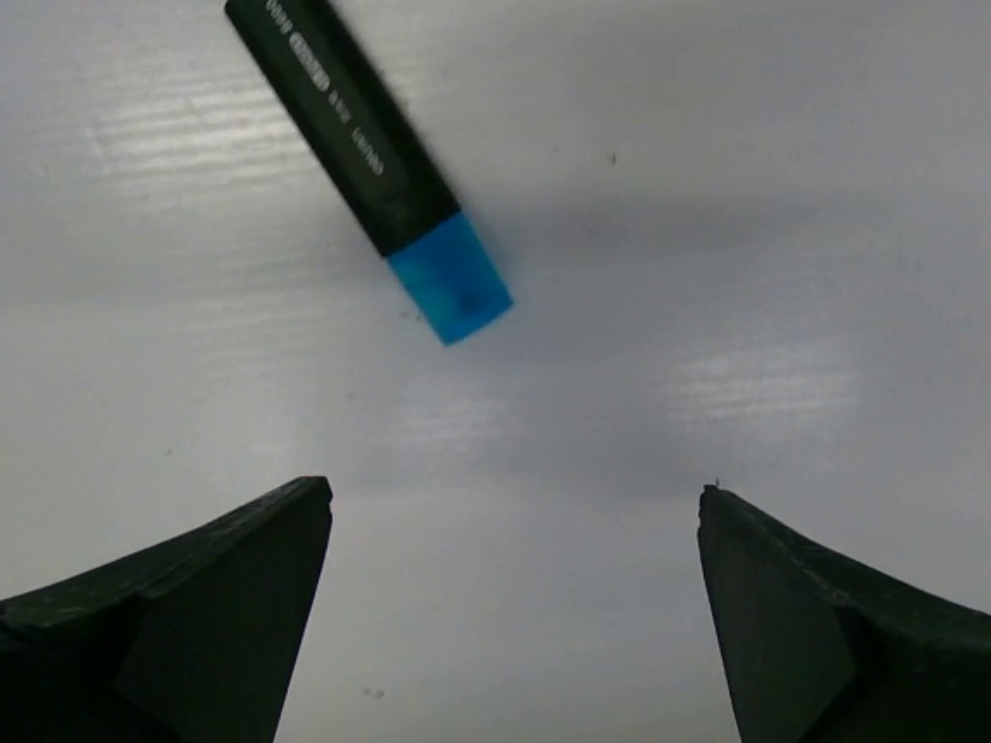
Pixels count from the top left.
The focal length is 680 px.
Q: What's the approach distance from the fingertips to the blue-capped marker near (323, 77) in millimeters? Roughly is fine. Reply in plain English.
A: Along the gripper's pointing direction, the blue-capped marker lies ahead of the fingertips by 95 mm.
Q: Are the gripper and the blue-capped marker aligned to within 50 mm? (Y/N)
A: N
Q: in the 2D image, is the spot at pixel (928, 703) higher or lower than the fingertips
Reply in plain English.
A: The spot at pixel (928, 703) is lower in the 2D image.
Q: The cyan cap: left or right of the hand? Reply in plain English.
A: The lateral correction needed for the cyan cap is to the left.
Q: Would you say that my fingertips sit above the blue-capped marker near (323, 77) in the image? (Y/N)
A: N.
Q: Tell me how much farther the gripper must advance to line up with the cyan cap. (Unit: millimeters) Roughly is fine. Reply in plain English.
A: The cyan cap lies ahead of the gripper tips, along the gripper axis, by 75 mm.
